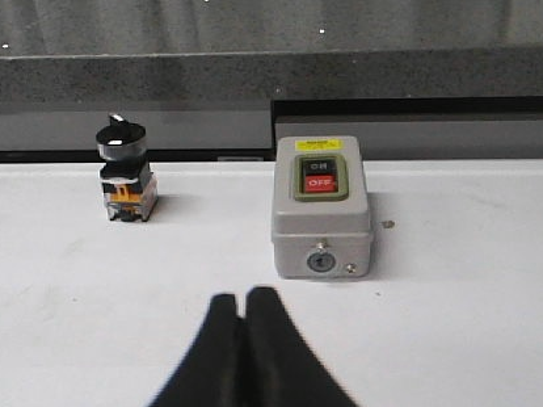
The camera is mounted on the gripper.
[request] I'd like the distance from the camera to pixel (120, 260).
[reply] around 42.5 cm
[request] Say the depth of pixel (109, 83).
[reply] around 49.4 cm
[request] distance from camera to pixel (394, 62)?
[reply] around 46.8 cm
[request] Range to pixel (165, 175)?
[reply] around 51.9 cm
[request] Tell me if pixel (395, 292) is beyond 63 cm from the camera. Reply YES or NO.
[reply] NO
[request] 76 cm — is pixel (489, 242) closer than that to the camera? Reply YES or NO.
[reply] YES
